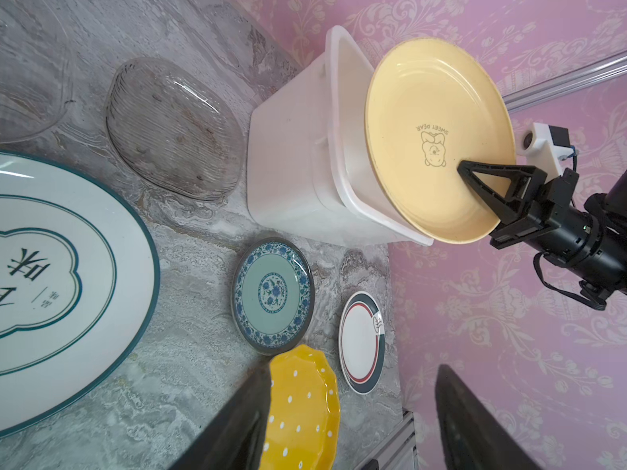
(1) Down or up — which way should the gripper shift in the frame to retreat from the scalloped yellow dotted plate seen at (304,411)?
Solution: up
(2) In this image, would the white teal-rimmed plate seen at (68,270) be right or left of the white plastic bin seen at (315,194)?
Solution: left
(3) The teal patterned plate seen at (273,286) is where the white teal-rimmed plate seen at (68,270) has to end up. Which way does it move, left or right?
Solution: right
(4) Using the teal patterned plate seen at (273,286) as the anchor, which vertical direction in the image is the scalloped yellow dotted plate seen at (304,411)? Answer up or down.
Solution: down
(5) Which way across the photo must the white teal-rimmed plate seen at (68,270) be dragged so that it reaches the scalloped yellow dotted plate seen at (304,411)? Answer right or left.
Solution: right
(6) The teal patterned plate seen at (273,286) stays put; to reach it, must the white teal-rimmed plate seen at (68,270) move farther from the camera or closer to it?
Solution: farther
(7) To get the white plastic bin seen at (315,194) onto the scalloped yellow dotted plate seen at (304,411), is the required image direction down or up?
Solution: down
